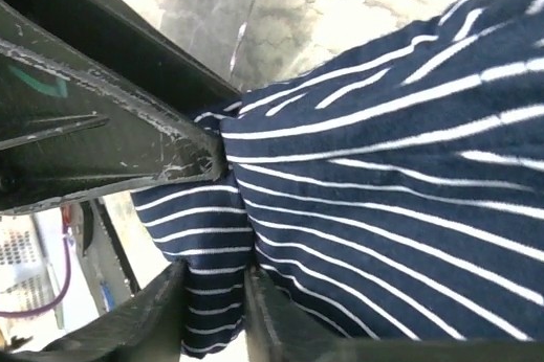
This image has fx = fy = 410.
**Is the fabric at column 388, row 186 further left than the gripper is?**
No.

